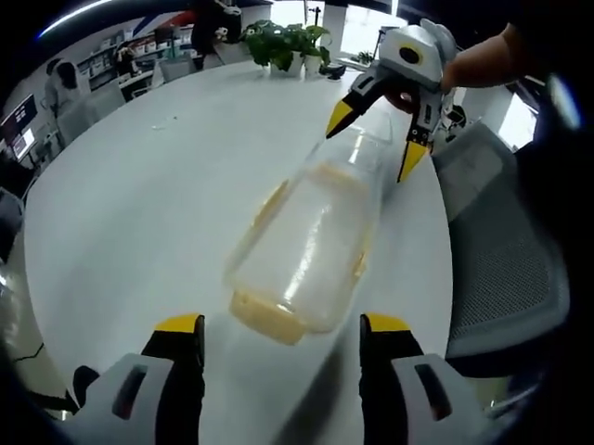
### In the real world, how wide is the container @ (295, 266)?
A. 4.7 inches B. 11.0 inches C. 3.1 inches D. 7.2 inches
A. 4.7 inches

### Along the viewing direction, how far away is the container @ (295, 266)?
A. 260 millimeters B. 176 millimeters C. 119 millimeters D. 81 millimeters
B. 176 millimeters

